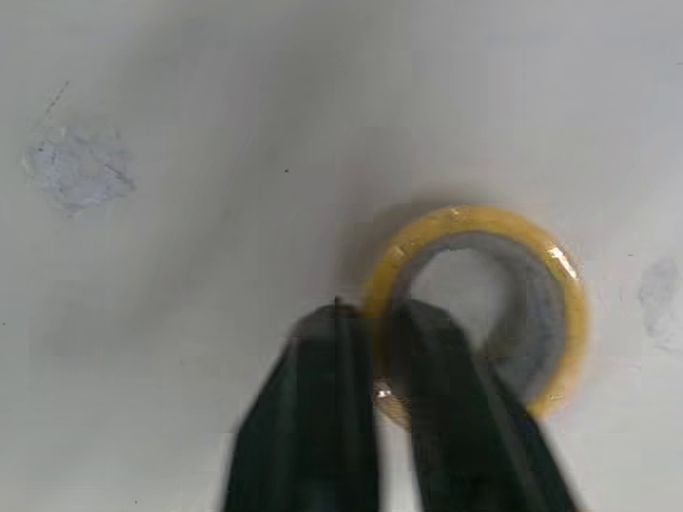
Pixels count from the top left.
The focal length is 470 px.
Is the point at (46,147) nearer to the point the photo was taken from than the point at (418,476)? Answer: No.
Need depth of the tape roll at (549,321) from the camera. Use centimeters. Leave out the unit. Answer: 9.8
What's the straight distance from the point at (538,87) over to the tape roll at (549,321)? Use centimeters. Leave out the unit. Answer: 4.7
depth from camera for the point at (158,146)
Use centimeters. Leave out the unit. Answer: 9.6
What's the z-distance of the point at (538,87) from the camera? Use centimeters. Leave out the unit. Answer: 9.2
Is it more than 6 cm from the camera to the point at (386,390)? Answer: Yes.
